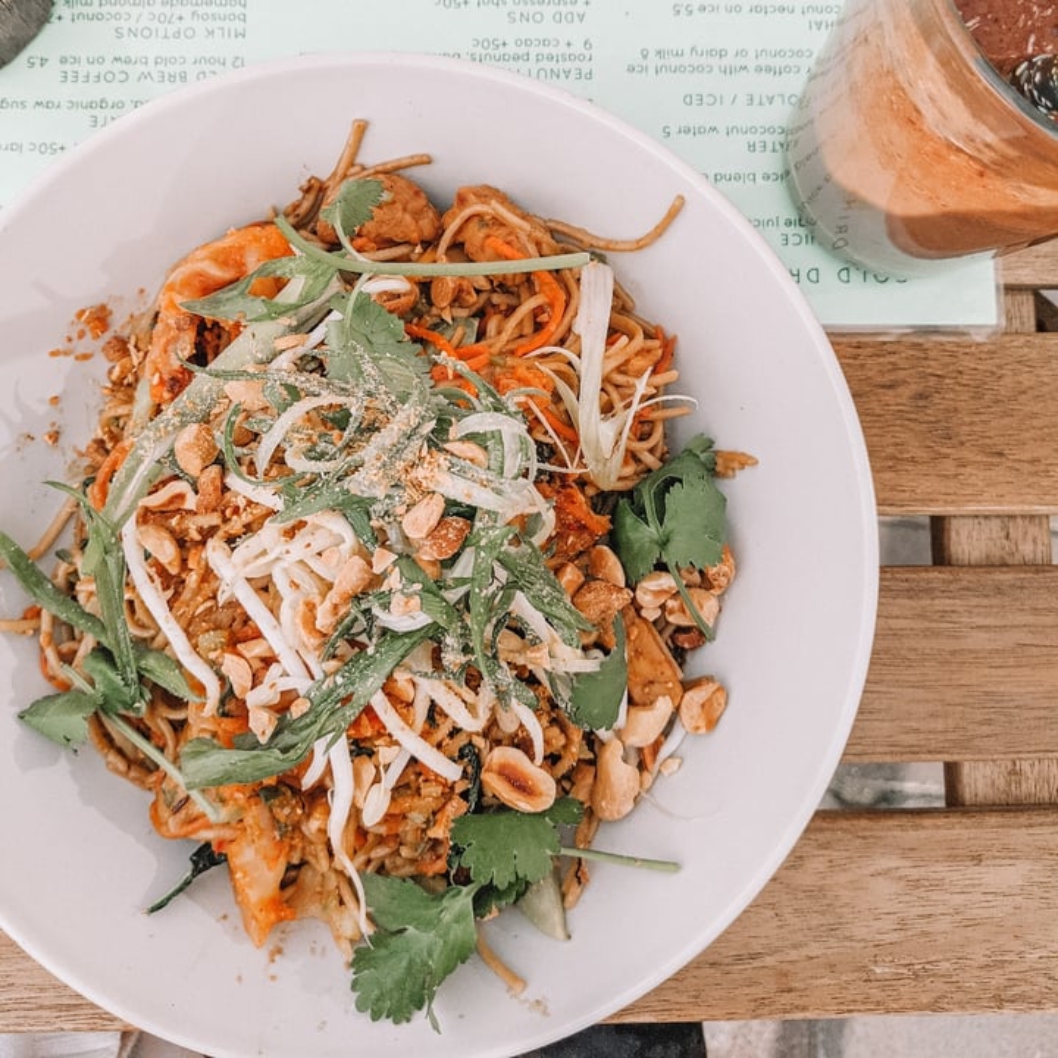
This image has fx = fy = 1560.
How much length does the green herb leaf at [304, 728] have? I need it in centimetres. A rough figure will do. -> about 6 cm
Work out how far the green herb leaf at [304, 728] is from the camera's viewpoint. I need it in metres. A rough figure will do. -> about 0.34 m
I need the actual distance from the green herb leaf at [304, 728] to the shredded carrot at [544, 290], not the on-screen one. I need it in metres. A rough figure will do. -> about 0.12 m
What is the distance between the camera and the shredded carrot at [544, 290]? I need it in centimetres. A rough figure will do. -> about 37 cm
